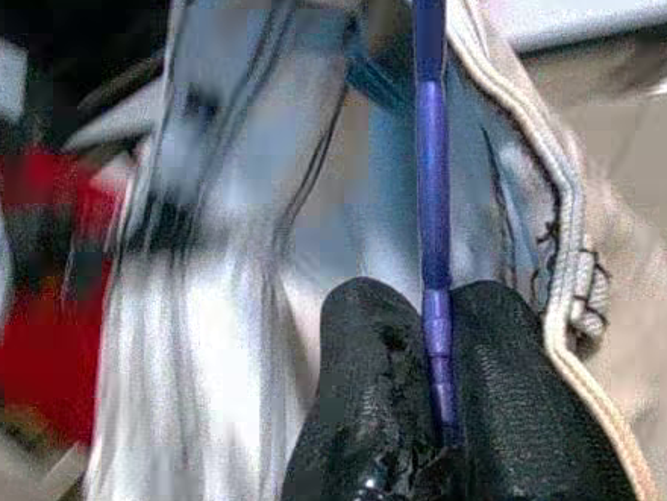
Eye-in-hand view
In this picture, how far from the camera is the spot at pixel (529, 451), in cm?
It's roughly 5.7cm from the lens.

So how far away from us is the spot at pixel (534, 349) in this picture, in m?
The spot at pixel (534, 349) sits about 0.072m away.

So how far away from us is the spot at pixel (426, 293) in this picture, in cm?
Around 8.8cm.

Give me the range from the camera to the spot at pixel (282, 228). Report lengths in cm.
Around 17.9cm.

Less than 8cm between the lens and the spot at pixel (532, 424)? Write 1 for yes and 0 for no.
1

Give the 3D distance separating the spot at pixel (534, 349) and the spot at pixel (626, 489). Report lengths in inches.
approx 0.8in

